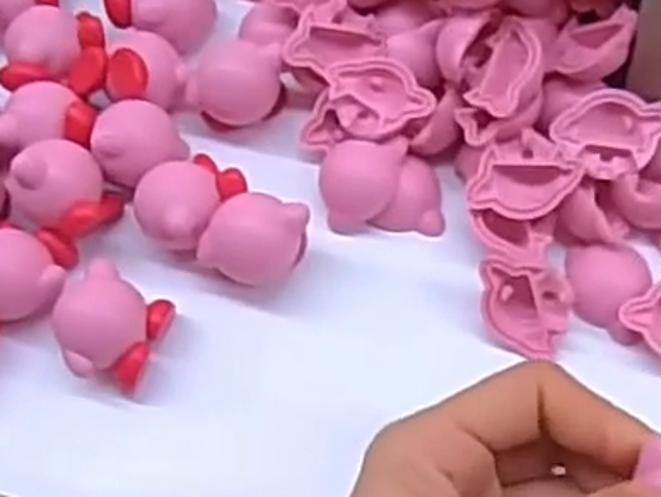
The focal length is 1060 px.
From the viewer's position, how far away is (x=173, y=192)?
1.143ft

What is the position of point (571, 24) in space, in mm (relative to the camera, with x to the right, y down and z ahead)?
(82, -76, 357)

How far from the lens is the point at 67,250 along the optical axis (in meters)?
0.364

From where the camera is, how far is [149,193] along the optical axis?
1.157 feet

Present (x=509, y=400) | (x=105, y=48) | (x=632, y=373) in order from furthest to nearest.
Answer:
(x=105, y=48) → (x=632, y=373) → (x=509, y=400)

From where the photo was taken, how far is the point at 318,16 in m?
0.375

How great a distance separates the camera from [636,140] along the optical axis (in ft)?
1.112

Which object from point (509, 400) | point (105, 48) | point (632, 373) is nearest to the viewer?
point (509, 400)

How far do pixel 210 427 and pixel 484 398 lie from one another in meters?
0.116

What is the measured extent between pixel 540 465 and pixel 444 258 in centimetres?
9.9

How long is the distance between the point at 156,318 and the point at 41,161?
2.47 inches

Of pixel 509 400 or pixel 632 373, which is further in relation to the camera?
pixel 632 373

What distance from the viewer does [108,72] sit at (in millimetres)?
378

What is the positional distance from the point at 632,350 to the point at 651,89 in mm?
88

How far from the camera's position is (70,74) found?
0.386 m

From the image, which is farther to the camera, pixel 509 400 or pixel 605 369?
pixel 605 369

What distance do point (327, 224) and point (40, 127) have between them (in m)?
0.103

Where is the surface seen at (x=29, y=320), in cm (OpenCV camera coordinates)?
(-9.9, 2.4, 35.7)

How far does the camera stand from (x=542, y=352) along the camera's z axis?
1.102ft

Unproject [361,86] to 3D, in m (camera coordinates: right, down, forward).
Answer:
(0.011, -0.055, 0.363)

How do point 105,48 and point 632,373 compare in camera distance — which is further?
point 105,48

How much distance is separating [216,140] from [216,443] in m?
0.110

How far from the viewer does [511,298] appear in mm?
334
